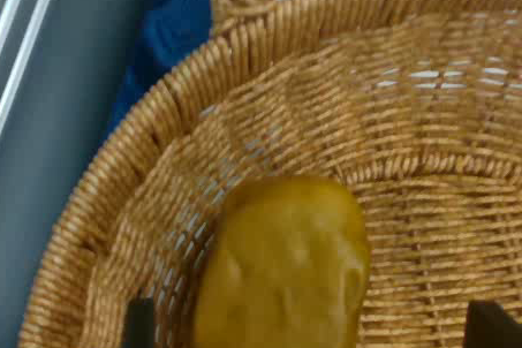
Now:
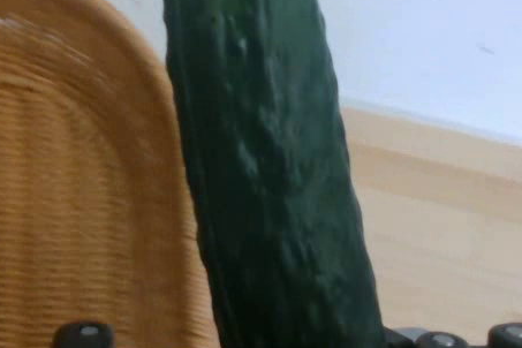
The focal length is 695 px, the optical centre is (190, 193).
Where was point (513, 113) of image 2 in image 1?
out of view
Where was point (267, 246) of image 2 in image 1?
out of view
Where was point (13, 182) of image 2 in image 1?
hidden
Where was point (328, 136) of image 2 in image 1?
out of view
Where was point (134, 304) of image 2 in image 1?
out of view
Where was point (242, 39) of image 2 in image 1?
out of view
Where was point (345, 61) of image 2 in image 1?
out of view
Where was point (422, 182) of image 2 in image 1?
out of view
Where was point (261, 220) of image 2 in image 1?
out of view
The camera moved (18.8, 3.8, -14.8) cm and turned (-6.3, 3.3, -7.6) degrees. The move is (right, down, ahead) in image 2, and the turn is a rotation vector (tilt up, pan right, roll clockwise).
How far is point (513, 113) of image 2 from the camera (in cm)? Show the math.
In image 1: out of view, so can't triangulate
Depth: about 39.4 cm
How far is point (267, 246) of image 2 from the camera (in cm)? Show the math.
In image 1: out of view, so can't triangulate
Depth: about 14.0 cm
